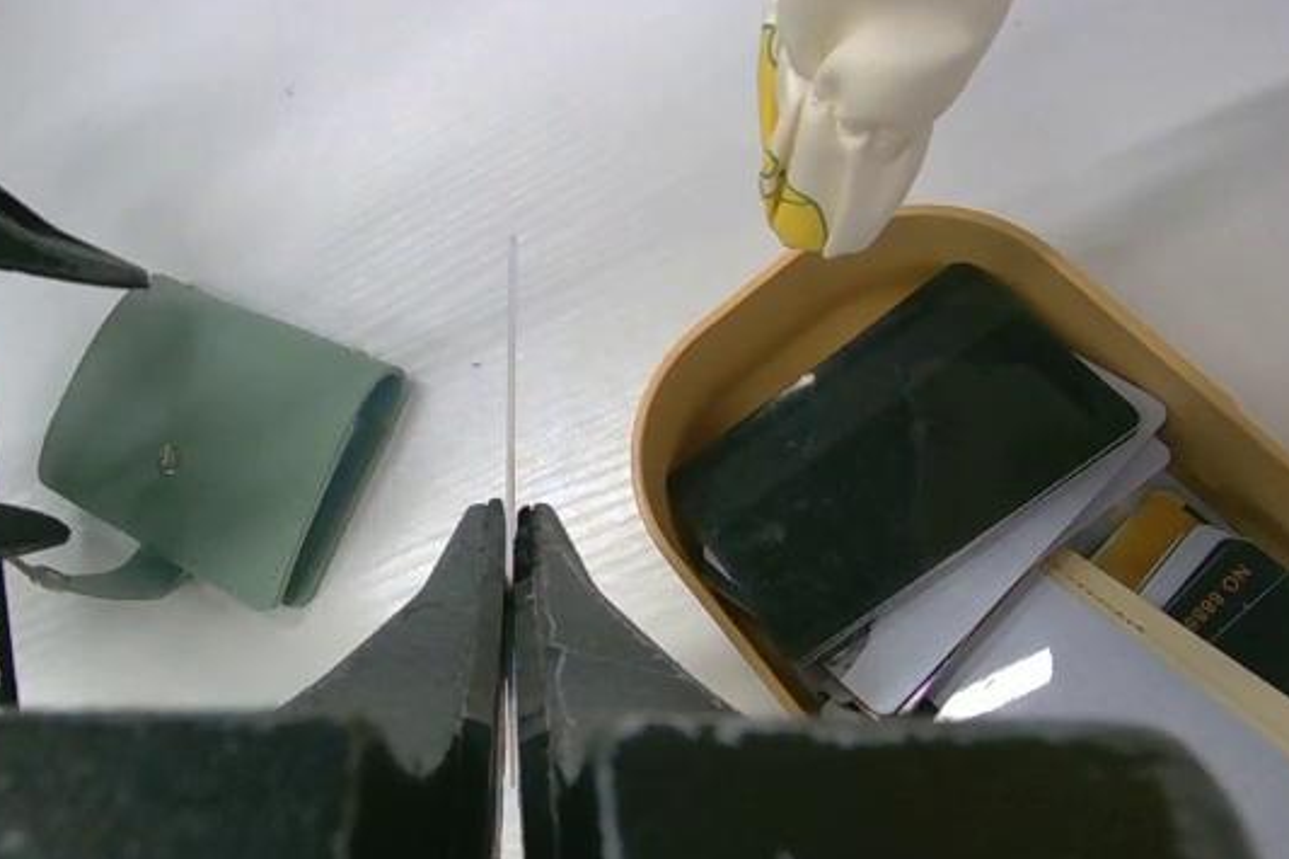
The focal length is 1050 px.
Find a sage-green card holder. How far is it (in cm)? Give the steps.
Location: (223, 414)
Edge pixels: (156, 595), (262, 318)
Size in the image = sqrt((262 - 156)^2 + (595 - 318)^2) = 297 px
Real size ≈ 8.8 cm
Distance from the camera = focal length * real size / size in the image = 1050 * 8.8 / 297 = 31.1 cm
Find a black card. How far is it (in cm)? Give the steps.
Location: (951, 414)
Edge pixels: (825, 363), (963, 550)
Size in the image = sqrt((963 - 825)^2 + (550 - 363)^2) = 232 px
Real size ≈ 5.1 cm
Distance from the camera = focal length * real size / size in the image = 1050 * 5.1 / 232 = 23.1 cm
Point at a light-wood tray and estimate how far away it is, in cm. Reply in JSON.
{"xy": [816, 298], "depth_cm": 24.0}
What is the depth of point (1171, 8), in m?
0.266
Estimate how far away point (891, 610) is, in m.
0.212
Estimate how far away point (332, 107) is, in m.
0.355
